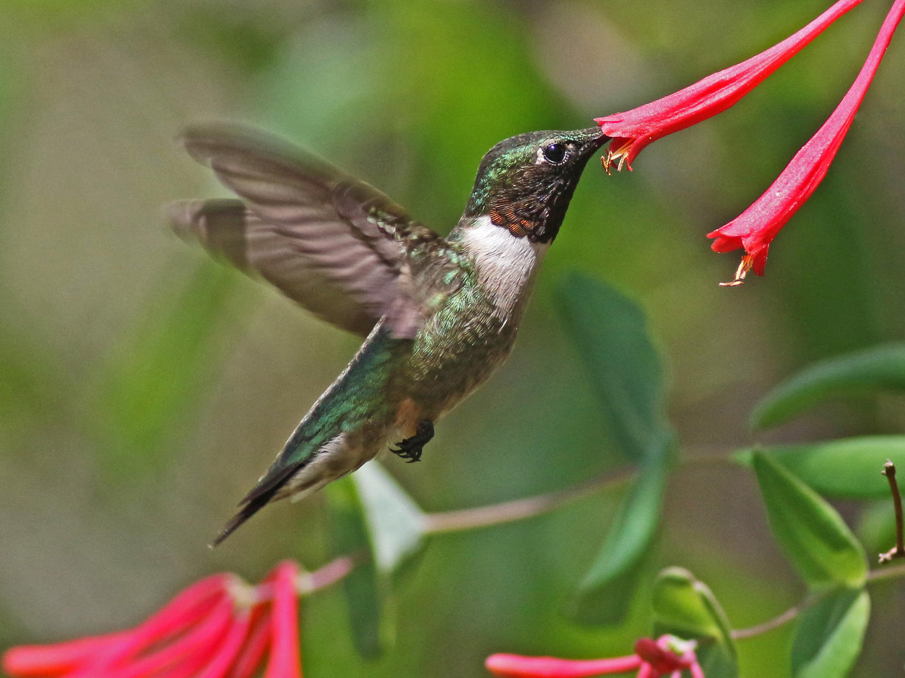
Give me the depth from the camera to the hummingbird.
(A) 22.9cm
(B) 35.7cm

A

